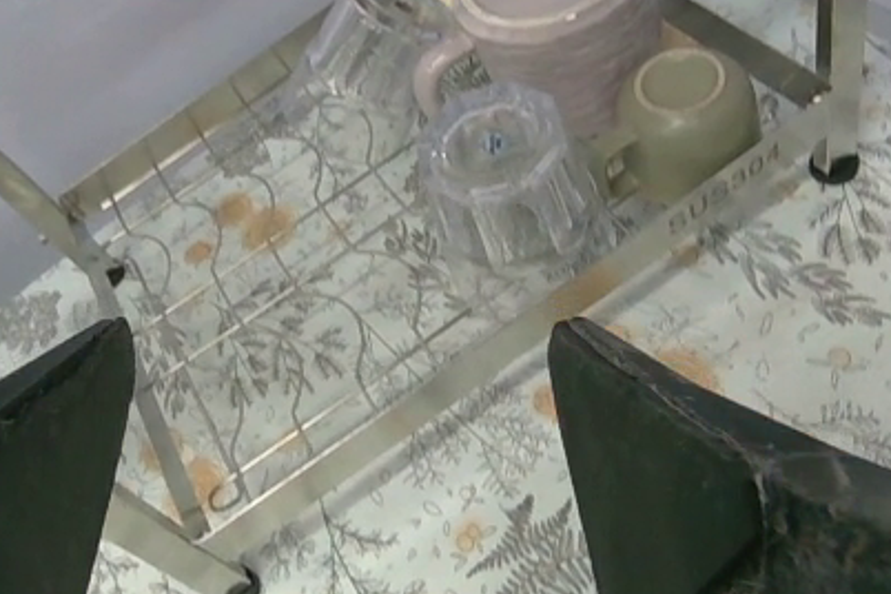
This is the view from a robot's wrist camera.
Can the hand, opened 2in, get around the cup at (685, 107)?
=> no
What's the z-distance of the cup at (685, 107) from the camera in inches?
=> 15.4
